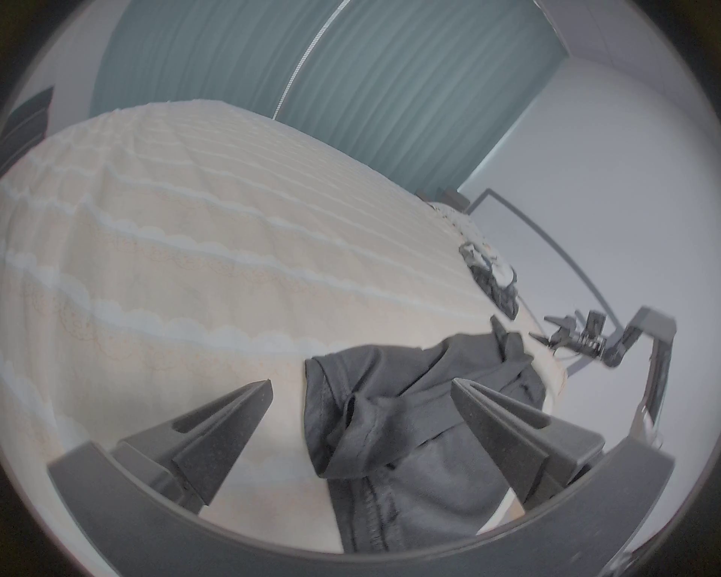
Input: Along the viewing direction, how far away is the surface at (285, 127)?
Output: roughly 74.8 centimeters
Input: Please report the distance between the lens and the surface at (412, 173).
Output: roughly 156.1 centimeters
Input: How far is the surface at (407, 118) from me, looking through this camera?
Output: roughly 116.2 centimeters
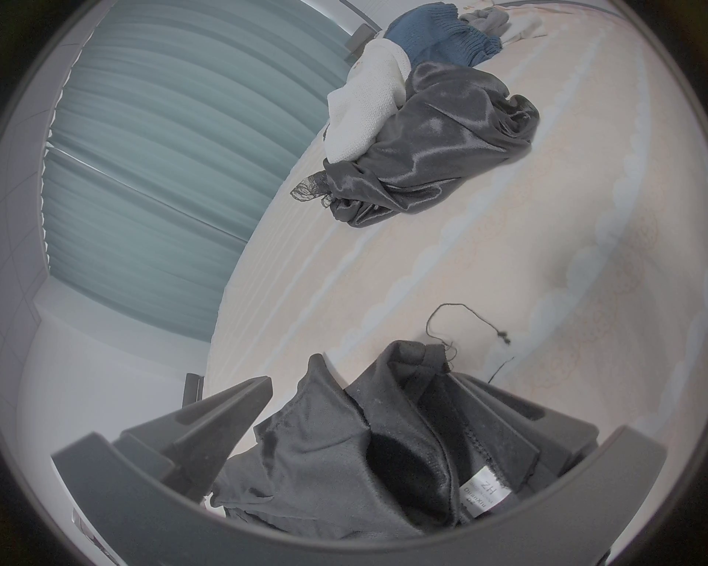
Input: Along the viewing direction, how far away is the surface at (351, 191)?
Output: roughly 17.4 centimeters
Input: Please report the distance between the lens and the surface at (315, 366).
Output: roughly 16.3 centimeters
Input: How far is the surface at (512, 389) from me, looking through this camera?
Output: roughly 6.6 centimeters
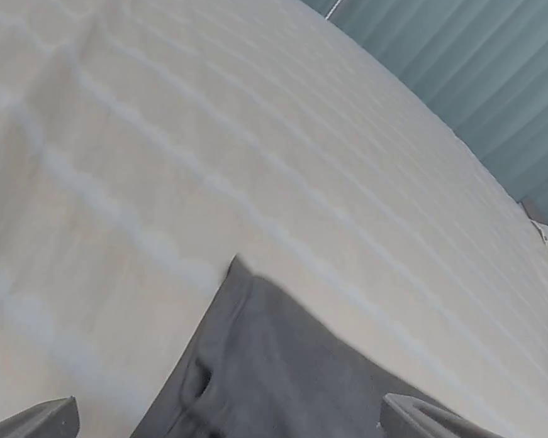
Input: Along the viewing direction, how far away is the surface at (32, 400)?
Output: roughly 10.1 centimeters
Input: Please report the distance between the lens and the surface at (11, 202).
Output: roughly 13.9 centimeters
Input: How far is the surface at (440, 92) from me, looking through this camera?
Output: roughly 140.8 centimeters
